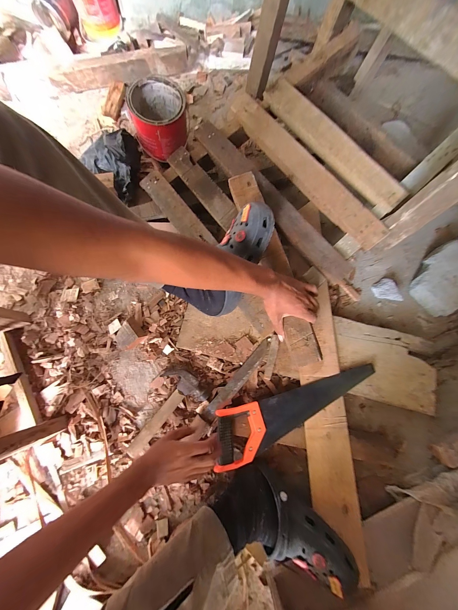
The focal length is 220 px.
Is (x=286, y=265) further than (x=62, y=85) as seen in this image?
No

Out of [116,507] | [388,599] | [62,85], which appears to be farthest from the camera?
[62,85]

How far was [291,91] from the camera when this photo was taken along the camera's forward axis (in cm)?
56.4

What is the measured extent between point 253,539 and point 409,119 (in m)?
1.372

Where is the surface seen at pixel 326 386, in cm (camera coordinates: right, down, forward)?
(24.0, 20.1, 54.0)

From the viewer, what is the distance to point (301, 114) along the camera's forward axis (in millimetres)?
546

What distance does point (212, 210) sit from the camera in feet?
1.875

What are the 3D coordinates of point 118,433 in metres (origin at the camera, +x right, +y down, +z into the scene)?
(-0.266, 0.312, 0.533)

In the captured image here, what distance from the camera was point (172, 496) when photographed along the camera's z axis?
0.510m

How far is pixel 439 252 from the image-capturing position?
62.4 centimetres

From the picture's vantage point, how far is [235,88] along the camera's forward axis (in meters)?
0.844

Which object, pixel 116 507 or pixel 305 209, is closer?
pixel 116 507

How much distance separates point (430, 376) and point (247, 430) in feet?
1.598

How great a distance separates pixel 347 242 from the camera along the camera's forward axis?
1.699 ft

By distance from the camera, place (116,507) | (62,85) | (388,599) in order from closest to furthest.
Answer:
(116,507)
(388,599)
(62,85)

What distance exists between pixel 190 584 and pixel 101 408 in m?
0.369

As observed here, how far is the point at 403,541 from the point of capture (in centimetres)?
46.6

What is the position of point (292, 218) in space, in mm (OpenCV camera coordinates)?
(151, -208, 529)

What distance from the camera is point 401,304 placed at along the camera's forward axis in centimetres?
64.1

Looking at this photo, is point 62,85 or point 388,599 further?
point 62,85

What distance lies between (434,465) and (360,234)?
1.899 feet

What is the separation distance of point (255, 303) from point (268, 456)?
37.1cm

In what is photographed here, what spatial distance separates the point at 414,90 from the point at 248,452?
138.7cm
